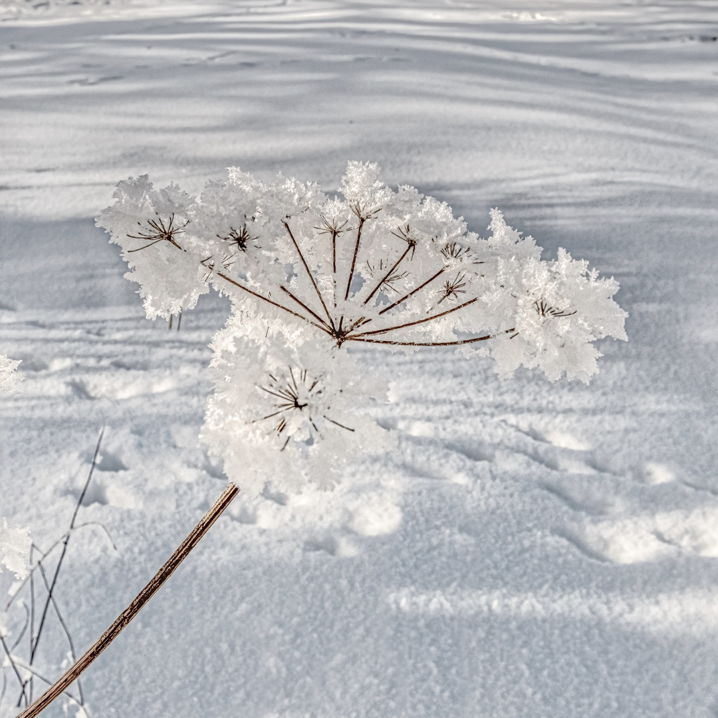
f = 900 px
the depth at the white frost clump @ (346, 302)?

289 millimetres from the camera.

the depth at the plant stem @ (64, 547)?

443 millimetres from the camera.

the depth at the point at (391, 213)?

305 millimetres from the camera.

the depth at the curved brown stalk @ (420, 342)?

297 millimetres from the camera.

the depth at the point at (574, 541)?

588 millimetres from the camera.

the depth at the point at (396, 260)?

315 millimetres from the camera.

